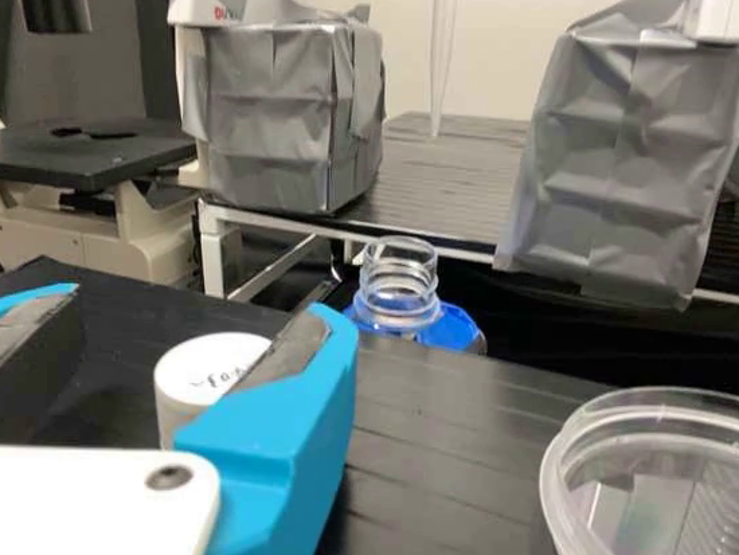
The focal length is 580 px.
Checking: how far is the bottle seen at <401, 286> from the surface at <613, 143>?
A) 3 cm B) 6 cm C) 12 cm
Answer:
C
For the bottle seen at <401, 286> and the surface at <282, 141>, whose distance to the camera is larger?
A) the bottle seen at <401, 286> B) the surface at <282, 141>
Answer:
B
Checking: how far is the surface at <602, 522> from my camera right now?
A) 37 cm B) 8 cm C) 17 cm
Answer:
C
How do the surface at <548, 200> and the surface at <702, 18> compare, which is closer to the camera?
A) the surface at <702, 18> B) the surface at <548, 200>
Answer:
A
